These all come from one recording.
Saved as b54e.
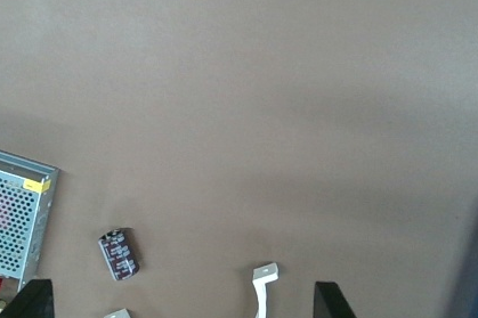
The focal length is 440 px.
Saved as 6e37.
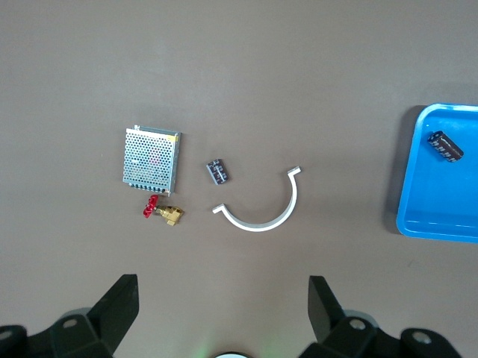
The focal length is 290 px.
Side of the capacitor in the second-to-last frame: left.
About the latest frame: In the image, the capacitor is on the right.
